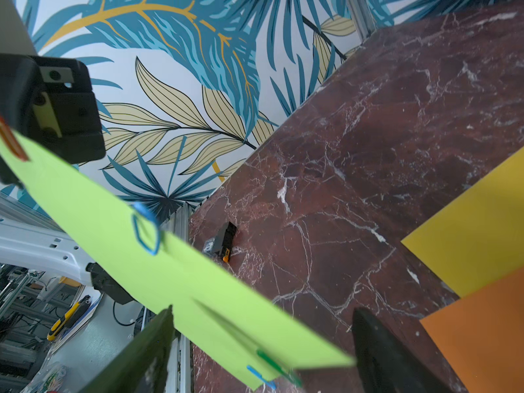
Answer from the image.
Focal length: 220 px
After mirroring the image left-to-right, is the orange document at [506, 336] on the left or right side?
left
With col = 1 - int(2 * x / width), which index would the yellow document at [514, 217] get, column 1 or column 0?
column 0
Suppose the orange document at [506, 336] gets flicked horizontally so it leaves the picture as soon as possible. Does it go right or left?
right
